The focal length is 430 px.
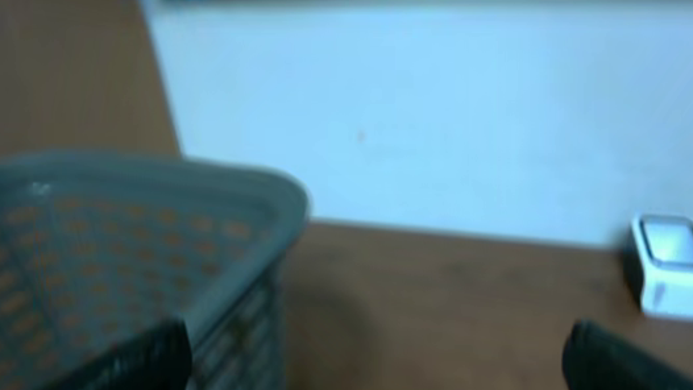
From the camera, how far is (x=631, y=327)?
51.3 cm

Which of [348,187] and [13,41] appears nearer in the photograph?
[13,41]

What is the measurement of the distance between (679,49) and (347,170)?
0.50 m

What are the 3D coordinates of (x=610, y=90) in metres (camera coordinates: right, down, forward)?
(0.362, -0.144, 0.560)

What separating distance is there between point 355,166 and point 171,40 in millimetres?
365

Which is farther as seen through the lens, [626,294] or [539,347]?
[626,294]

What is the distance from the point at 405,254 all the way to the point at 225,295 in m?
0.49

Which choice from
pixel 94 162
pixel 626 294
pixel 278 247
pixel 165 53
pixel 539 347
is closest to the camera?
pixel 278 247

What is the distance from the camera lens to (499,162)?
2.141 feet

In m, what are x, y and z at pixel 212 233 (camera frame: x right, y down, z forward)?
(-0.108, 0.032, 0.355)

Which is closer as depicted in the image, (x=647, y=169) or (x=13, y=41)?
(x=13, y=41)

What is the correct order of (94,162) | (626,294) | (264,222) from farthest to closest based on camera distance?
(626,294)
(94,162)
(264,222)

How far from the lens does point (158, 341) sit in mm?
90

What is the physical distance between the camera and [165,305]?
0.42m

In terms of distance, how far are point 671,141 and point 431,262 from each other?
381 millimetres

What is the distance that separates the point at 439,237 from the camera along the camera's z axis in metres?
0.72

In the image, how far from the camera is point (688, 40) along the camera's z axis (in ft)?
1.67

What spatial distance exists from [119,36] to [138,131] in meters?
0.14

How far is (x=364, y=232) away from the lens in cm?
74.8

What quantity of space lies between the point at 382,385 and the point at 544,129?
1.377ft

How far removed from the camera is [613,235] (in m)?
0.65

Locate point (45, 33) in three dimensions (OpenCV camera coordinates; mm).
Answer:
(-368, -198, 542)

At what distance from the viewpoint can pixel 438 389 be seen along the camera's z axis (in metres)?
0.47
